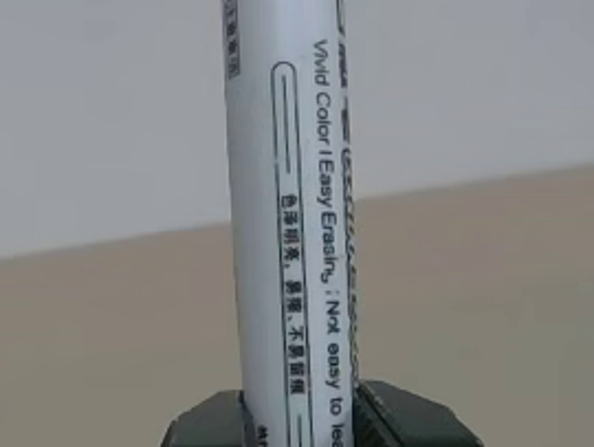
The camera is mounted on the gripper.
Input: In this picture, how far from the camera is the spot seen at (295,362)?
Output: 3.6 inches
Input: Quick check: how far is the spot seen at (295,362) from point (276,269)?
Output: 0.4 inches
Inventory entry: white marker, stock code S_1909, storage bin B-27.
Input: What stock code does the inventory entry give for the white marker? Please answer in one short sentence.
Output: The stock code of the white marker is S_1909.
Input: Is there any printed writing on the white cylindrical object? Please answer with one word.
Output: Yes
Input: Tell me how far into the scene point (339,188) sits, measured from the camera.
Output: 3.7 inches
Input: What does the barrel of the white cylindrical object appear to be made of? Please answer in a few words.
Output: Smooth white plastic.
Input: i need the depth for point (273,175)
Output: 3.7 inches
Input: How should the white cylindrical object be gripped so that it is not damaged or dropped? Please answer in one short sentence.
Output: It should be gripped firmly but gently around its barrel so that it neither slips nor gets crushed.
